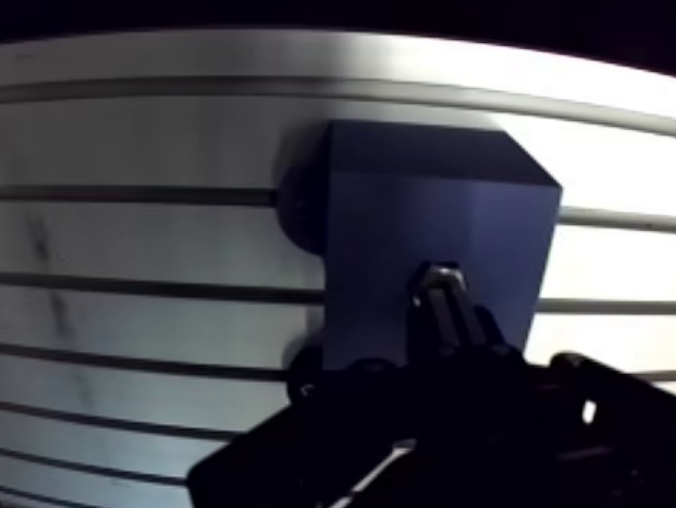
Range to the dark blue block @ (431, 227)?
17.1 cm.
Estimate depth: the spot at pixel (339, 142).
Roughly 19.2 cm.
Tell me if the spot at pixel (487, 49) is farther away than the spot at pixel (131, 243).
Nope
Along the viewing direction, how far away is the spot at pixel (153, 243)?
About 25.3 cm.
